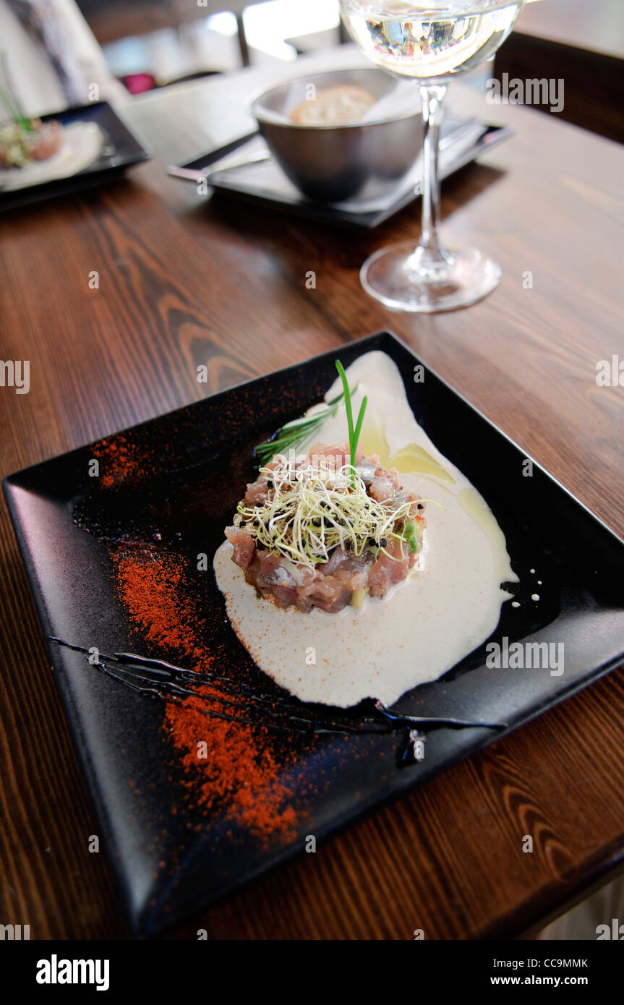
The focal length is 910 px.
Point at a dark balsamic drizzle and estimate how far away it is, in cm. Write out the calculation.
Location: (254, 700)
Edge pixels: (49, 640), (499, 729)
Size in the image = sqrt((499 - 49)^2 + (729 - 640)^2) = 459 px
Physical size: about 16.1 cm
Distance from the camera = focal length * physical size / size in the image = 910 * 16.1 / 459 = 31.9 cm
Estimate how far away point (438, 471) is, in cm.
39.1
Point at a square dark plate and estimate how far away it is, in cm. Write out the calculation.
Location: (319, 211)
Edge pixels: (174, 175), (512, 133)
Size in the image = sqrt((512 - 174)^2 + (175 - 133)^2) = 341 px
Physical size: about 22.5 cm
Distance from the camera = focal length * physical size / size in the image = 910 * 22.5 / 341 = 60.0 cm
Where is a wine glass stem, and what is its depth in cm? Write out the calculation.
Location: (431, 166)
Edge pixels: (431, 258), (433, 85)
Size in the image = sqrt((433 - 431)^2 + (258 - 85)^2) = 173 px
Physical size: about 9.3 cm
Distance from the camera = focal length * physical size / size in the image = 910 * 9.3 / 173 = 48.9 cm
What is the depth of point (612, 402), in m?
0.433
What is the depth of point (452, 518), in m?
0.372
